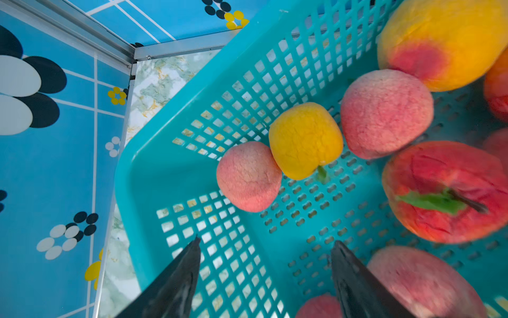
Operator: Where the small pink peach at pixel (248, 176) is the reference, is the teal basket at pixel (143, 171) right or left of it in the photo?
Robot: left
Operator: For the small pink peach at pixel (248, 176) to end up at the red peach at pixel (445, 193), does it shift right or left?
Robot: right
Operator: Is a gripper opening of 2cm wide enough to fit around the small pink peach at pixel (248, 176)?
Robot: Nope
